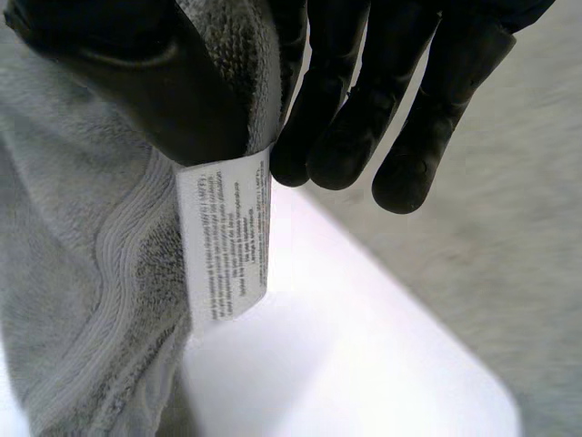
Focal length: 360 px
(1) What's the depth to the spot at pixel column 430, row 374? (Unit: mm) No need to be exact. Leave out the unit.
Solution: 510
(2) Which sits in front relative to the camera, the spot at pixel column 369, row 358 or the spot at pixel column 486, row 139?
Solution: spot at pixel column 369, row 358
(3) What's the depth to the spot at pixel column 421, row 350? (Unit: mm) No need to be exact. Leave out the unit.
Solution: 545
